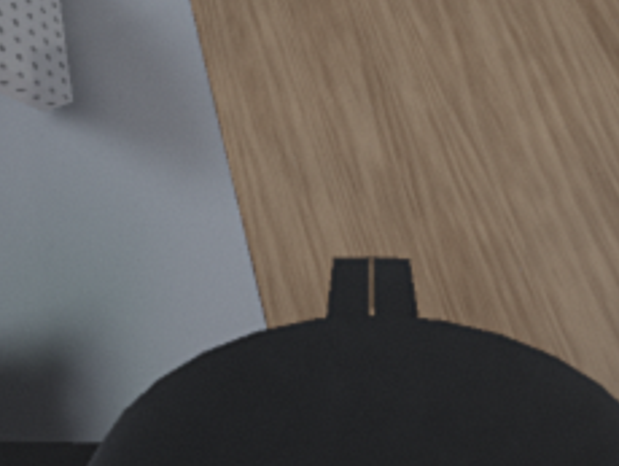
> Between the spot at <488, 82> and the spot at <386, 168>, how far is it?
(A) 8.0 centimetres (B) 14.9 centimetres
A
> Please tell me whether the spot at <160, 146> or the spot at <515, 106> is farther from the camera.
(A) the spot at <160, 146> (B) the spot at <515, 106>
A
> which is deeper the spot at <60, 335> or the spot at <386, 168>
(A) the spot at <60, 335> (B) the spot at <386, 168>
A
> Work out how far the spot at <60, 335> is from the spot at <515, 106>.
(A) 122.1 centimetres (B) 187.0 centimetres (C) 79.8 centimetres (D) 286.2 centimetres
A
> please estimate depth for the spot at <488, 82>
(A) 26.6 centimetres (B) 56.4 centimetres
A
